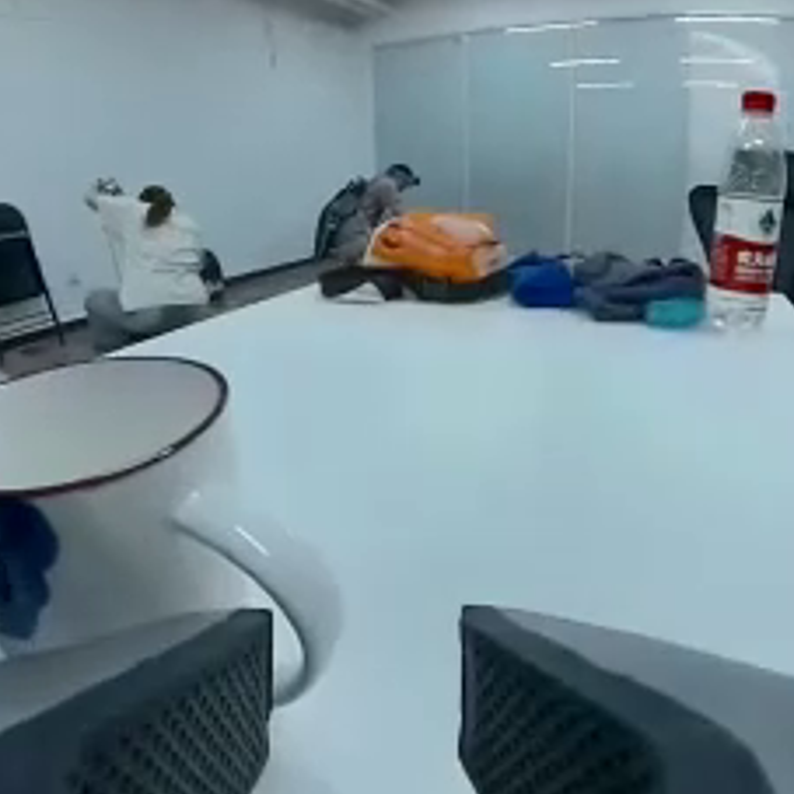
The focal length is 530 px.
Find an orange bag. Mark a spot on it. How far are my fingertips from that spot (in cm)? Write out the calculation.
Where the fingertips would meet: at (323, 596), depth ~ 10.7 cm
Orange bag: at (442, 246), depth ~ 59.5 cm
Ahead = object depth - fingertip depth = 59.5 - 10.7 = 48.8 cm
Right of the fingertips ~ 10.6 cm
Down from the fingertips ~ -17.0 cm
Straight-line distance = sqrt(ahead**2 + right**2 + down**2) = sqrt(48.8**2 + 10.6**2 + (-17.0)**2) = 52.8 cm
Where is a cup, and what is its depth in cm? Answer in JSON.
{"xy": [99, 505], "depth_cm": 9.8}
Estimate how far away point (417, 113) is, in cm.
520.6
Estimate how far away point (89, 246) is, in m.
3.456
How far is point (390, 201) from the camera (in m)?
4.248
